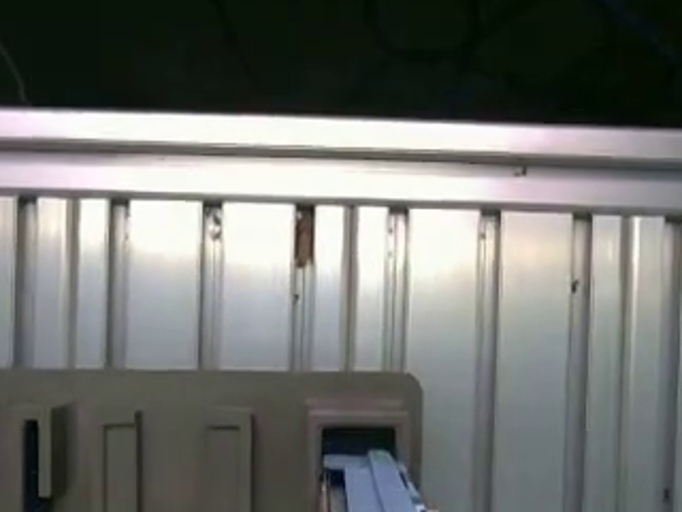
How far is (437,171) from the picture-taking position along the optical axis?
371 mm

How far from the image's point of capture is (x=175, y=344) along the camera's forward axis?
361 millimetres

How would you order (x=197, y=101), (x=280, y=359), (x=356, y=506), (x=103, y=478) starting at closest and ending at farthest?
(x=356, y=506) < (x=103, y=478) < (x=280, y=359) < (x=197, y=101)

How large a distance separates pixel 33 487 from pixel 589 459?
0.760ft

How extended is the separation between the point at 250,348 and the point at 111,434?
0.221 feet

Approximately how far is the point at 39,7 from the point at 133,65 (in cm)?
15.7

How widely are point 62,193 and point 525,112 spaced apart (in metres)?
0.959

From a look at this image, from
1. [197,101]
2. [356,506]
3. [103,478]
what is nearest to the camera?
[356,506]

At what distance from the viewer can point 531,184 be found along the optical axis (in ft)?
1.215

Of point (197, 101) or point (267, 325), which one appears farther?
point (197, 101)

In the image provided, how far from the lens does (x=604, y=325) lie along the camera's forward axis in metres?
0.365

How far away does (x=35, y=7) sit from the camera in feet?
4.044

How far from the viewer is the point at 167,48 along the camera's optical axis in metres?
1.231

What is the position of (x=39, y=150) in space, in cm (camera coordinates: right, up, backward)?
(-13.0, 4.5, -37.0)

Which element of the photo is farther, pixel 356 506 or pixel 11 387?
pixel 11 387

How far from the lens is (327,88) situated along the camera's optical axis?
123.0 centimetres

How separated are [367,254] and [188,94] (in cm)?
92.0

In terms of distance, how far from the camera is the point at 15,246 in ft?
1.195

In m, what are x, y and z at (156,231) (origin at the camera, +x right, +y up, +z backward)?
(-0.079, 0.010, -0.366)

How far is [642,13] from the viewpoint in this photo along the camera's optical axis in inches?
48.77

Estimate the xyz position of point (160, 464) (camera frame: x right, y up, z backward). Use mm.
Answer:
(-75, -87, -346)

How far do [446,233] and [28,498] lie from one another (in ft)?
0.664

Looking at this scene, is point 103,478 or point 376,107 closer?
point 103,478
